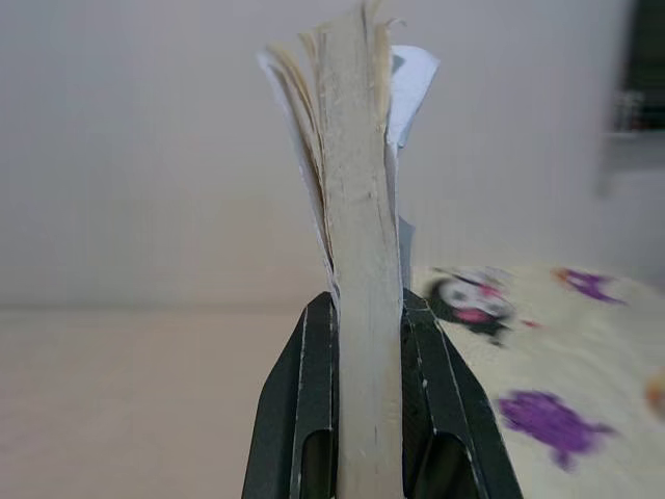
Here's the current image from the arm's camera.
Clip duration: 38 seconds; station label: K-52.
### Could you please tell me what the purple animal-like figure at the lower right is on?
On pale patterned fabric

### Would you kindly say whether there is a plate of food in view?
No, there is no plate of food in view.

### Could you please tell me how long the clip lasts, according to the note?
The clip lasts 38 seconds.

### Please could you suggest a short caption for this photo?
Worn paper bundle held between black jaws

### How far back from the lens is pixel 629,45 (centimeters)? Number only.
81.6

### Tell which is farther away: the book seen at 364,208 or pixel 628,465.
pixel 628,465

